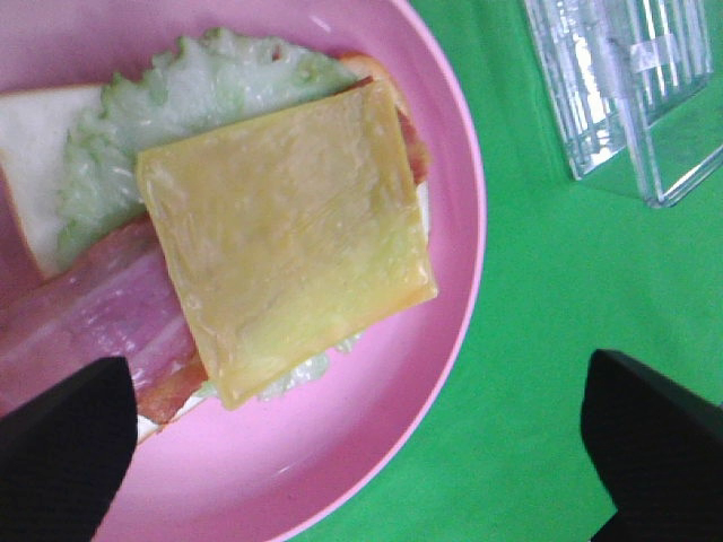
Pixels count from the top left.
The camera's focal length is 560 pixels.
Operator: Looking at this photo, what's the depth of the yellow cheese square at (288, 237) in cm? Round it. Spell it out.
Robot: nineteen centimetres
Operator: Report the depth value at point (284, 85). (in cm) Round it. Spell it out.
Robot: twenty centimetres
Operator: Quick one: depth of point (310, 232) in cm? Round it. Spell it out.
Robot: twenty centimetres
Operator: Where in the image can you see a bacon strip?
Robot: (103, 311)
